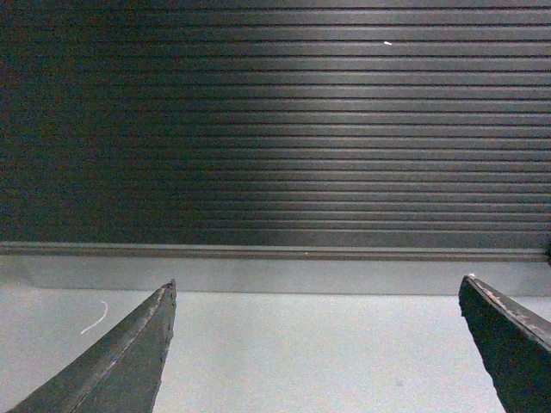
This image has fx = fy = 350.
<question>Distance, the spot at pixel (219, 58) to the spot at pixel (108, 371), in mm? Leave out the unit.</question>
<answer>574</answer>
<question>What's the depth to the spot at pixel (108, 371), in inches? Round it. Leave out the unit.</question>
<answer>3</answer>
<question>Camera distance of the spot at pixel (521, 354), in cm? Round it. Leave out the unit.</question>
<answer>7</answer>
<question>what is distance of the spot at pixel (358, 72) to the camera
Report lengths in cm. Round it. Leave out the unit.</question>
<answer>57</answer>
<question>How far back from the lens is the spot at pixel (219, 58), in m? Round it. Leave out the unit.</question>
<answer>0.56</answer>
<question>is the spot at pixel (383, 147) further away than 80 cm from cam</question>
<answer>No</answer>
